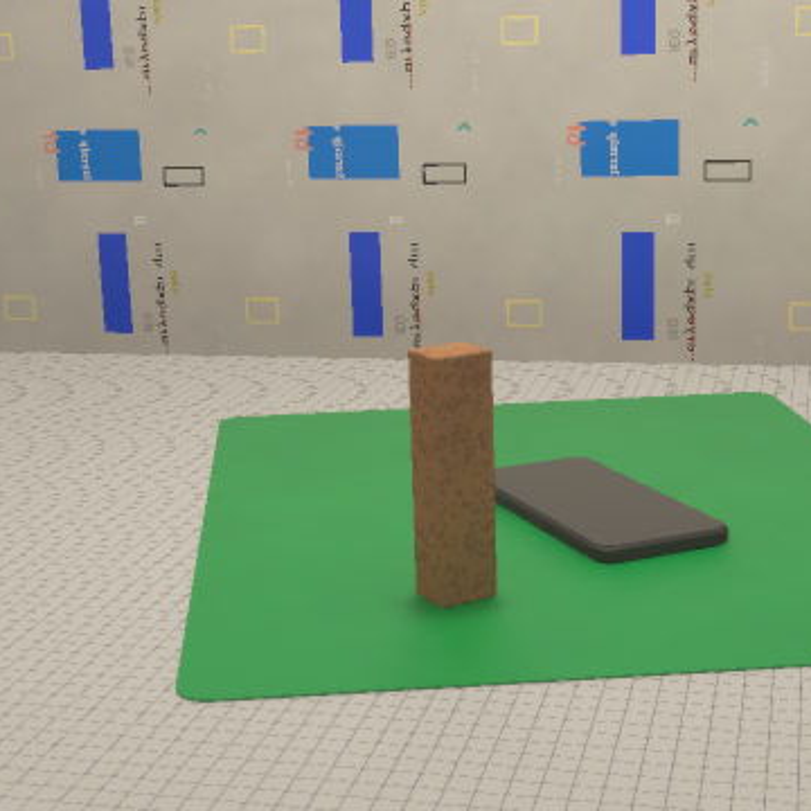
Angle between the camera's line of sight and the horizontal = 13°
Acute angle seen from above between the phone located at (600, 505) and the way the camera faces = 22°
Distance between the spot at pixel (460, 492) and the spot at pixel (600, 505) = 129 mm
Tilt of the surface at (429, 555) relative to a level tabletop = 90°
